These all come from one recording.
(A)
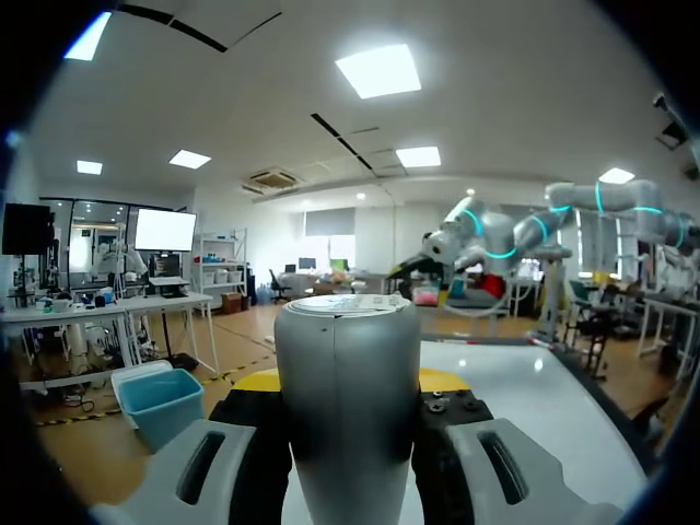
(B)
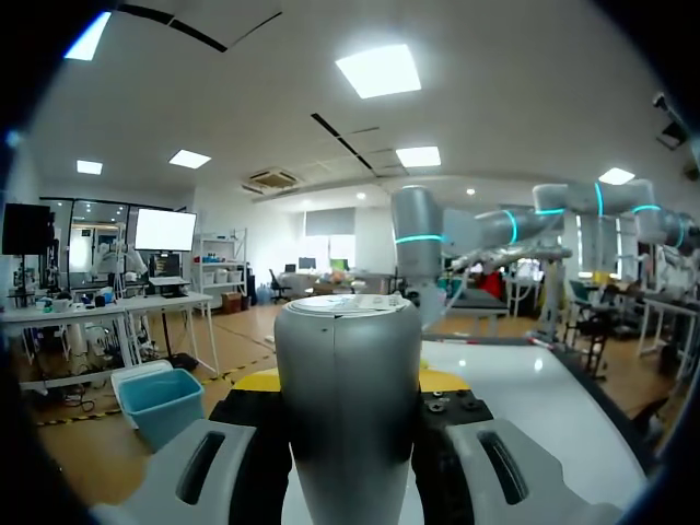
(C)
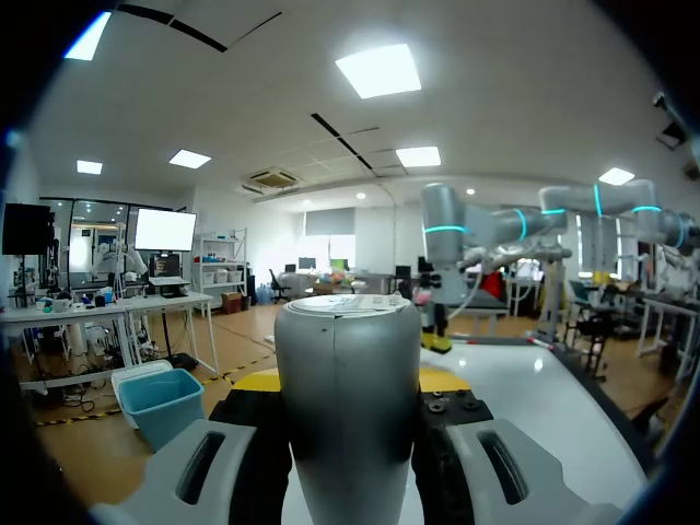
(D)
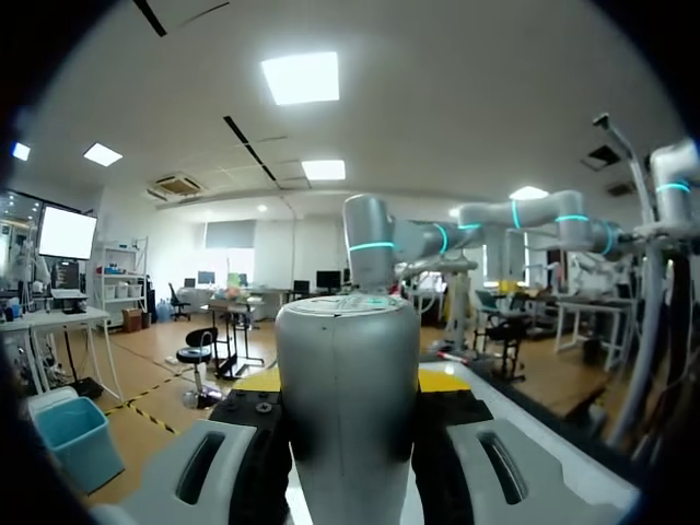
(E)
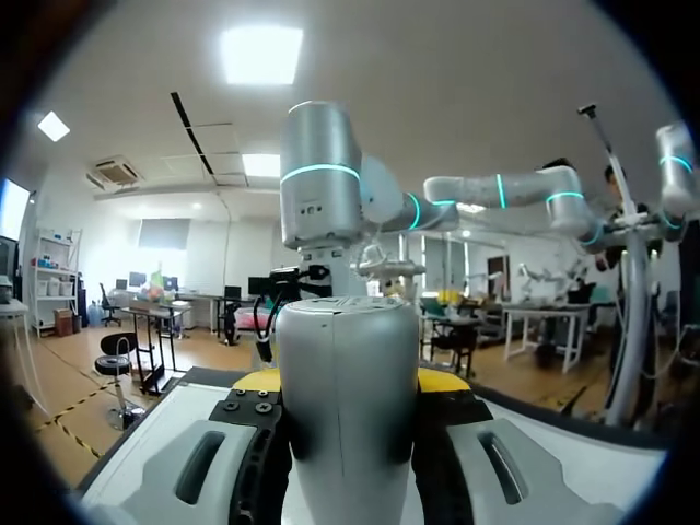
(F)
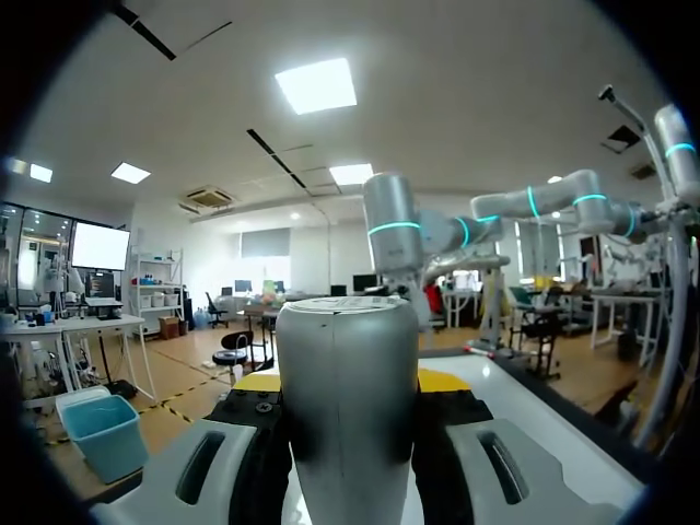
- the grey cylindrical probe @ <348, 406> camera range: 6 centimeters.
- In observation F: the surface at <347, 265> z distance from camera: 499 centimeters.
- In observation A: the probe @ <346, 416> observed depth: 6 centimeters.
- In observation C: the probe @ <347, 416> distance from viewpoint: 6 centimeters.
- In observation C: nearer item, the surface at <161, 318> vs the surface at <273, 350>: The surface at <273, 350>.
